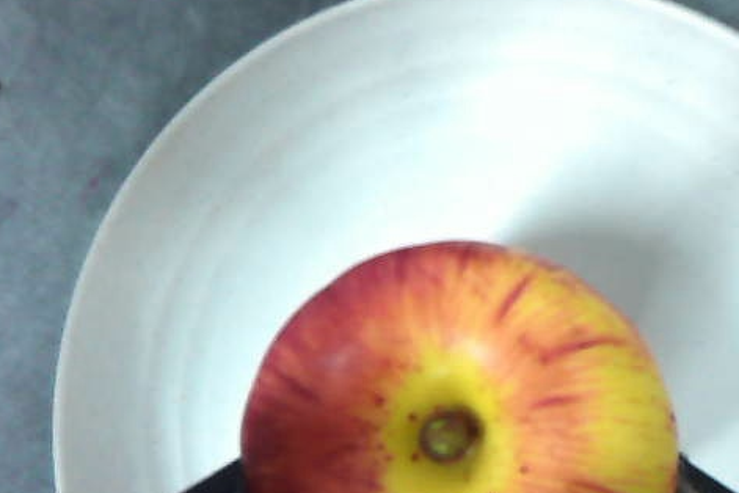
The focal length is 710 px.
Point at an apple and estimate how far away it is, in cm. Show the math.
Location: (460, 457)
Opposite edges: (247, 481), (673, 423)
Span in pixels = √((673 − 247)² + (481 − 423)²) = 430 px
Actual span ≈ 6.4 cm
Depth = focal length × actual span / span in pixels = 710 × 6.4 / 430 = 10.6 cm
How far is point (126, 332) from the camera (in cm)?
18.3
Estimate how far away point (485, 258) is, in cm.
10.5
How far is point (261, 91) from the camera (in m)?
0.175
